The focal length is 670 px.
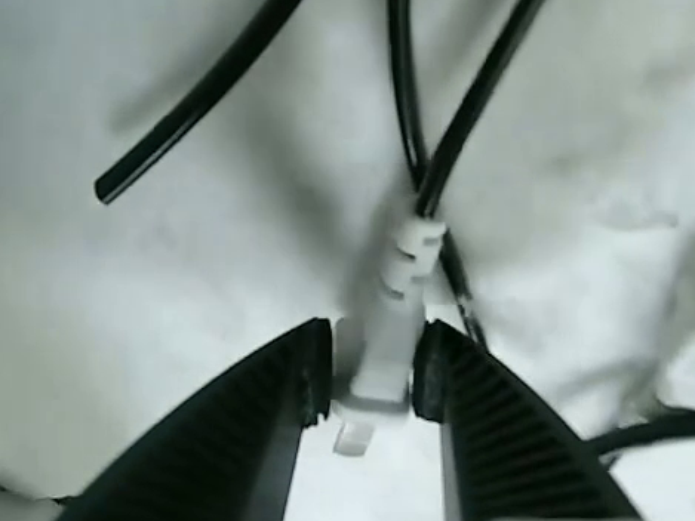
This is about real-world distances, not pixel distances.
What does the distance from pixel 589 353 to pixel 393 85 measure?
6.5cm

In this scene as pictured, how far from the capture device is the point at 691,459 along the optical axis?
5.48 inches

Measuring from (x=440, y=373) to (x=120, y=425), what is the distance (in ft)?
0.303

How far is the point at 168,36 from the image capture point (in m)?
0.106

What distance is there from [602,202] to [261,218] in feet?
0.195

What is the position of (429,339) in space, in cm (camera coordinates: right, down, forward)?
(1.5, 1.5, 12.2)

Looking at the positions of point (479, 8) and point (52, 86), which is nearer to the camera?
point (479, 8)

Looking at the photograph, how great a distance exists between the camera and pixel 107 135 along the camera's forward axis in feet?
0.389

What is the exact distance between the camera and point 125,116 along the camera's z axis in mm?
116

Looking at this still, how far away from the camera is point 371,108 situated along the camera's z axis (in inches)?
4.18

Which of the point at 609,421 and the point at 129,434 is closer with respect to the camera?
the point at 609,421

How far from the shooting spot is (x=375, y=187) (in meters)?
0.115

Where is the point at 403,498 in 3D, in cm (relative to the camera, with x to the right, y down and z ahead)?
(1.4, 5.9, 16.7)

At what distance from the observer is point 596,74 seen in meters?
0.096

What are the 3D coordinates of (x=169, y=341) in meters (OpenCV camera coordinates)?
(-0.038, 0.018, 0.148)

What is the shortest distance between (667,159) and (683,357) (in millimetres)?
34

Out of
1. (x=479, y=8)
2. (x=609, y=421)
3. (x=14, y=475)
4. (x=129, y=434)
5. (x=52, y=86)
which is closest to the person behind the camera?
(x=479, y=8)

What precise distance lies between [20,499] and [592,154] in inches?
7.23

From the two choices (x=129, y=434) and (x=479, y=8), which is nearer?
(x=479, y=8)

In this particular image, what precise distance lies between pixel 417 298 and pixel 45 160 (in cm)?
7.2

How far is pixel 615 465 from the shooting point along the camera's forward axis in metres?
0.145

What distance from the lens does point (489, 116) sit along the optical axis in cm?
10.3

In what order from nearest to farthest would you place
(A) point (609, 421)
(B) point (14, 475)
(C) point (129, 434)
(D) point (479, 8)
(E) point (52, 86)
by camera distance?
(D) point (479, 8), (E) point (52, 86), (A) point (609, 421), (C) point (129, 434), (B) point (14, 475)
